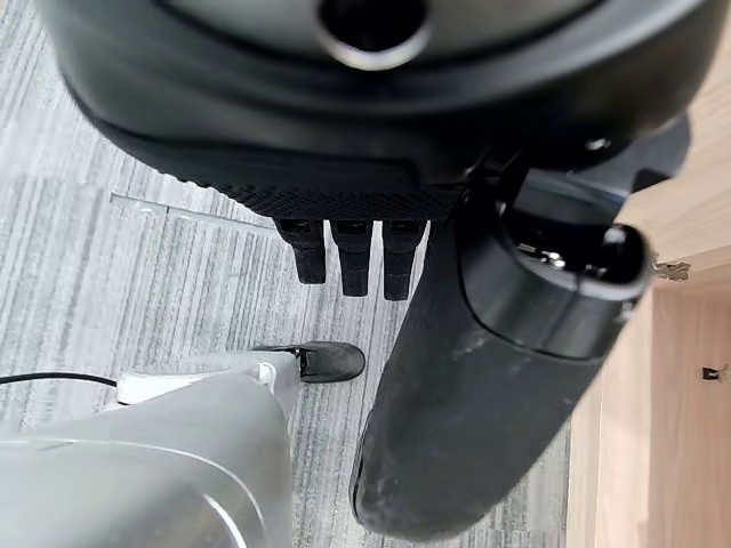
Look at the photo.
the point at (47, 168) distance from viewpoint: 50.8 cm
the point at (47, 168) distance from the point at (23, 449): 64.3 cm
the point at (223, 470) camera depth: 9.0 cm
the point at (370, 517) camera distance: 8.9 cm
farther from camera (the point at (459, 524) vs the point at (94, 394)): the point at (94, 394)
